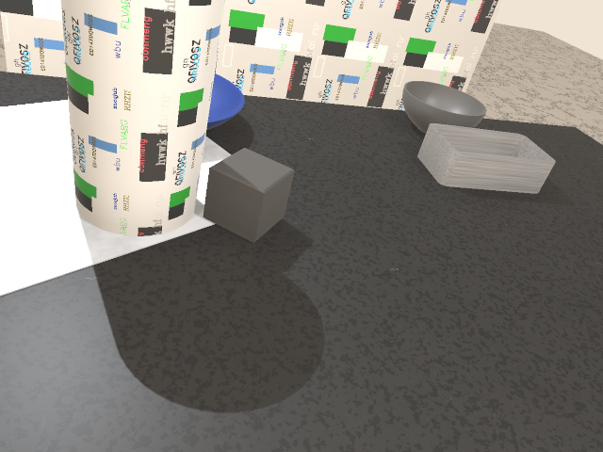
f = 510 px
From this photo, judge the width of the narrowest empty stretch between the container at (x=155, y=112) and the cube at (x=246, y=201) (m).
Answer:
approx. 0.007 m
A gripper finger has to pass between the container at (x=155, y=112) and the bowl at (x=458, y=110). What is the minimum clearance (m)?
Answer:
approx. 0.293 m
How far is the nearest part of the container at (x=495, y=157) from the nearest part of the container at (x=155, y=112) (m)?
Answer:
approx. 0.246 m
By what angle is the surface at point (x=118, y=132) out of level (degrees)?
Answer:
approx. 89 degrees
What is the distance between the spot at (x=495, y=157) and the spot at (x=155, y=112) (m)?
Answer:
approx. 0.337 m
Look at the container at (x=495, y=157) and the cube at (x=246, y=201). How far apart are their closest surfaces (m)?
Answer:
approx. 0.190 m
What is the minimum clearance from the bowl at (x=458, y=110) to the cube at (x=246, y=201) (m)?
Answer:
approx. 0.254 m
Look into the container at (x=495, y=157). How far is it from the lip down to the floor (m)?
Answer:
approx. 0.032 m
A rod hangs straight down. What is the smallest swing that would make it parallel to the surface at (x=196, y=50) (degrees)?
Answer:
approx. 1 degree
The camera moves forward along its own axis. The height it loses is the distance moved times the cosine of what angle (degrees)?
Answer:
approx. 56 degrees
